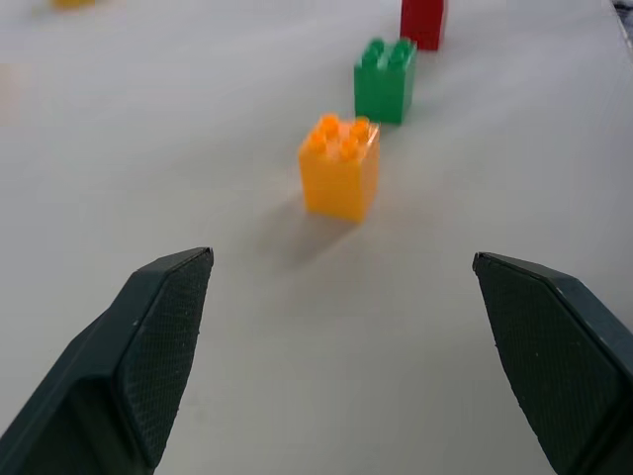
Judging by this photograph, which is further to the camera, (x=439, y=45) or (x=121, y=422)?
(x=439, y=45)

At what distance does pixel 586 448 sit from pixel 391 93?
0.743ft

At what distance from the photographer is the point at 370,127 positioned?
7.69 inches

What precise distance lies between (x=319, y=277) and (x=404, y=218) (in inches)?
2.15

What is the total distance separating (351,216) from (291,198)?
3.9 centimetres

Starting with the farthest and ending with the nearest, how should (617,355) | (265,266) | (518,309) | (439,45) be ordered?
(439,45) → (265,266) → (518,309) → (617,355)

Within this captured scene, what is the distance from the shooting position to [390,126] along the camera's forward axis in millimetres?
256

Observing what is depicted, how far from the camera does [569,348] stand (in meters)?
0.07

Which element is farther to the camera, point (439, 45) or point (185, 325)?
point (439, 45)

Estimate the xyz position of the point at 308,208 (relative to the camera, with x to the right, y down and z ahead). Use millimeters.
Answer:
(-5, -17, 218)

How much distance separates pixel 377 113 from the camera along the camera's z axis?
0.857 ft

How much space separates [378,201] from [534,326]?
0.14 meters

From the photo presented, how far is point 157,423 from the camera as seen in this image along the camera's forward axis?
0.219 ft

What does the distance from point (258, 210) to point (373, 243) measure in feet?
0.23

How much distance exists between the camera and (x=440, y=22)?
309 mm

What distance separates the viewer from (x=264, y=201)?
0.23 meters

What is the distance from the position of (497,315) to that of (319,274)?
0.341ft

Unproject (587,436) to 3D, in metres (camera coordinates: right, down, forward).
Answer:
(0.044, 0.032, 0.062)

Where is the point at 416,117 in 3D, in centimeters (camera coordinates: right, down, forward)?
(6.6, -8.0, 25.8)

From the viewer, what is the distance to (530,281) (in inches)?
3.04

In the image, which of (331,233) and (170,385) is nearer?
(170,385)

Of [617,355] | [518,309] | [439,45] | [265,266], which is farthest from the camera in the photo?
[439,45]

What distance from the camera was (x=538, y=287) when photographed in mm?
75
